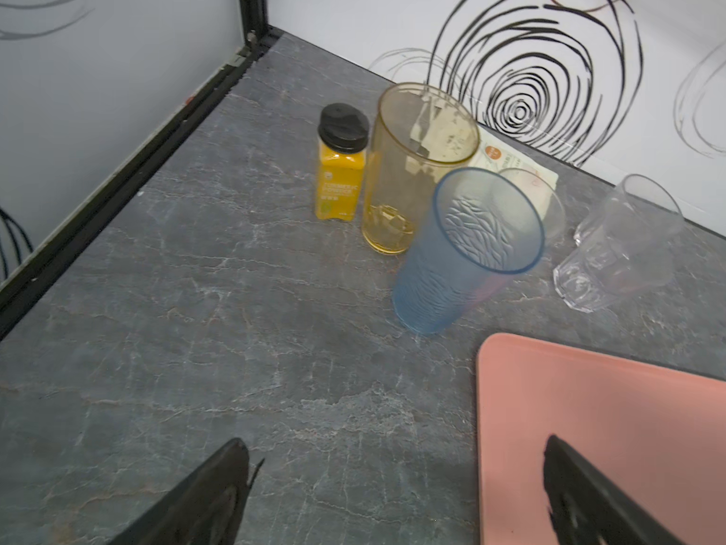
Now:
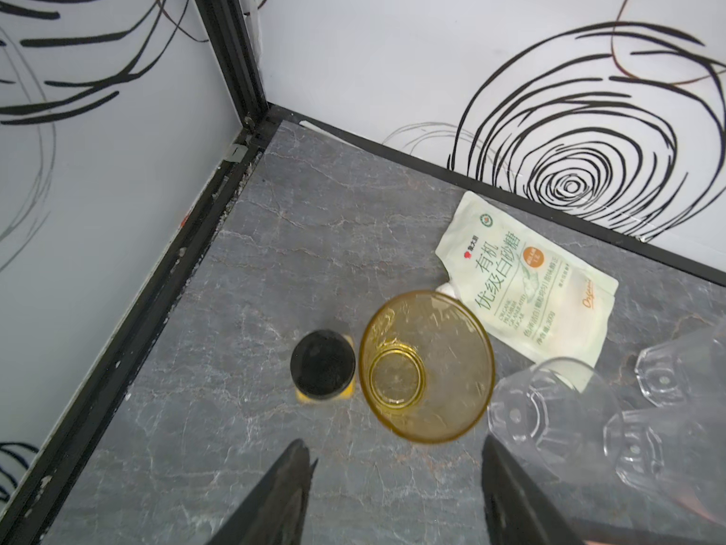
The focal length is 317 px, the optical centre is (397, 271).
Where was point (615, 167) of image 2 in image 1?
[551, 92]
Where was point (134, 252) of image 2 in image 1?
[146, 99]
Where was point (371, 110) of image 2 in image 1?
[361, 35]
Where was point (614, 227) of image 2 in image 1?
[553, 153]
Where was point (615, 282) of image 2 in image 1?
[556, 175]
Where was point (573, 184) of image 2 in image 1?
[521, 110]
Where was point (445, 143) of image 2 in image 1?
[421, 68]
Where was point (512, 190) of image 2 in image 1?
[474, 117]
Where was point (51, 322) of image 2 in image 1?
[73, 115]
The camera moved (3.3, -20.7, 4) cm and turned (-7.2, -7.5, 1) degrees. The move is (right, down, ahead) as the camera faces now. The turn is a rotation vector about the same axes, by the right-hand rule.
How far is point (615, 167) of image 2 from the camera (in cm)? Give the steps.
In image 1: (551, 92)
Lens distortion: small, but non-square pixels can throw off triangulation
Depth ≈ 38.0 cm
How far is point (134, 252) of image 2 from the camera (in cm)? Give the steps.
In image 1: (146, 99)
Lens distortion: small, but non-square pixels can throw off triangulation
Depth ≈ 33.0 cm
